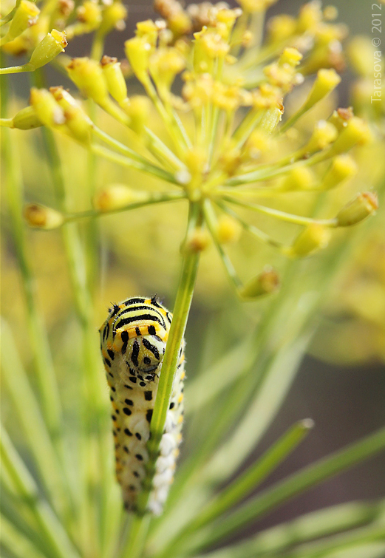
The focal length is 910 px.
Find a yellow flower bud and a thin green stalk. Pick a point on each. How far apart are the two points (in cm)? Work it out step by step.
Yellow flower bud: at (117, 197), depth ≈ 9.5 cm
Thin green stalk: at (129, 206), depth ≈ 9.8 cm
Gap across the image ≈ 0.1 cm
Depth gap = 9.8 - 9.5 = 0.3 cm
Distance = √(gap across the image² + depth gap²) = √(0.1² + 0.3²) = 0.3 cm
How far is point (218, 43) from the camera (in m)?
0.108
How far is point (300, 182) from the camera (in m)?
0.100
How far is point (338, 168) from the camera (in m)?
0.103
